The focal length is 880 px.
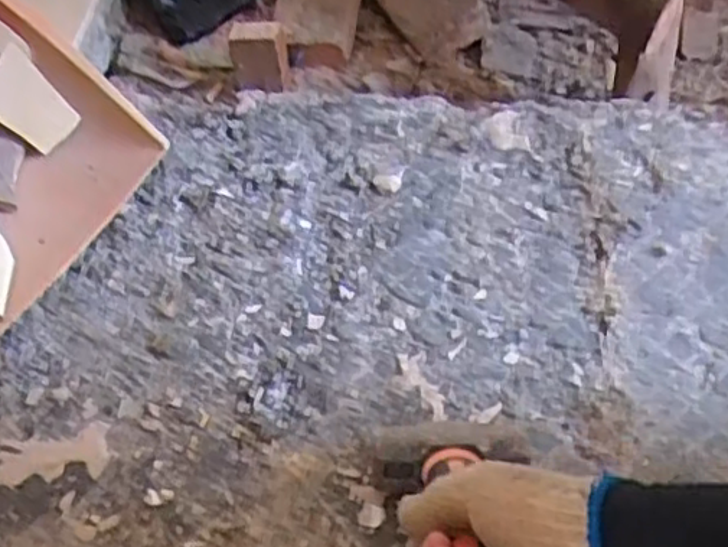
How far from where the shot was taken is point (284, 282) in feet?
2.309

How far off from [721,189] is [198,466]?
47.9 cm

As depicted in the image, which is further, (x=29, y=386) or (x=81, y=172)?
(x=81, y=172)

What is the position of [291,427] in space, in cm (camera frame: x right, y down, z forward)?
(-5.1, 11.0, 62.5)

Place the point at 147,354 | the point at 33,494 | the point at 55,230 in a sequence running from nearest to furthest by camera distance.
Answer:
the point at 33,494, the point at 147,354, the point at 55,230

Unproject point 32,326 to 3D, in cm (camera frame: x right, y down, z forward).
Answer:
(-26.4, 4.2, 69.4)

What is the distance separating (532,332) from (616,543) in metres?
0.288

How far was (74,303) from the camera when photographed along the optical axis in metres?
0.707

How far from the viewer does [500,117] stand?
2.569 feet

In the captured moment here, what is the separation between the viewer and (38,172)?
76.8 centimetres

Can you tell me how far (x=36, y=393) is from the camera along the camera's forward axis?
65.8 centimetres

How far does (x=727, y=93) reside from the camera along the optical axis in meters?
0.948

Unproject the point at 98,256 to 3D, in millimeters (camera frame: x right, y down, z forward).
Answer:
(-225, -15, 738)

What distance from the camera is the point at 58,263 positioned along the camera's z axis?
72.7 cm

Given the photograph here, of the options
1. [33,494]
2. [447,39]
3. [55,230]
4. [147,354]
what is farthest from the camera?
[447,39]

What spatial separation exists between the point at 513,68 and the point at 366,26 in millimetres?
172

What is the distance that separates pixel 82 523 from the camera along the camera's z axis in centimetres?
59.4

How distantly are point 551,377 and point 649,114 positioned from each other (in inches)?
11.53

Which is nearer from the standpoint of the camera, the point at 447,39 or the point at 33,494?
the point at 33,494

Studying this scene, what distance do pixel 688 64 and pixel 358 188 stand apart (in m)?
0.435

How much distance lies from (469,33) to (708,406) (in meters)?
0.506

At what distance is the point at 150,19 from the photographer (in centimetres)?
99.6

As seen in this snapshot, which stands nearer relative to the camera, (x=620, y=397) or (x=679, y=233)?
(x=620, y=397)
